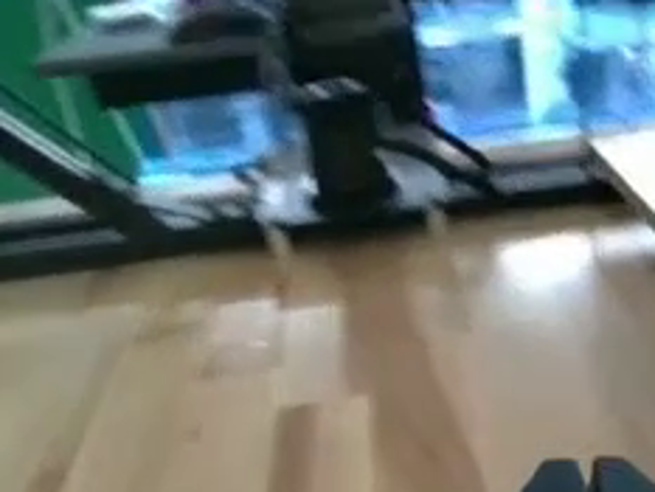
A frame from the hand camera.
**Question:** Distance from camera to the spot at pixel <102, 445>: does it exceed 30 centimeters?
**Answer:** yes

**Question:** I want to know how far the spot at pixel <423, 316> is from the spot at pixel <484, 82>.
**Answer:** 307.7 centimeters

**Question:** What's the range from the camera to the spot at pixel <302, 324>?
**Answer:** 51.9 centimeters

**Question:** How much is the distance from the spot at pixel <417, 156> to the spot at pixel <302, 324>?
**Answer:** 19.2 centimeters

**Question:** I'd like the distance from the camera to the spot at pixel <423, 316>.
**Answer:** 50.0 centimeters

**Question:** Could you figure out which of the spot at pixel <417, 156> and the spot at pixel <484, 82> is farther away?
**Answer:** the spot at pixel <484, 82>

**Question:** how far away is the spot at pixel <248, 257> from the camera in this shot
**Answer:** 62.6 centimeters

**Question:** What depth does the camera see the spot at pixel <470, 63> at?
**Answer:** 347.8 centimeters

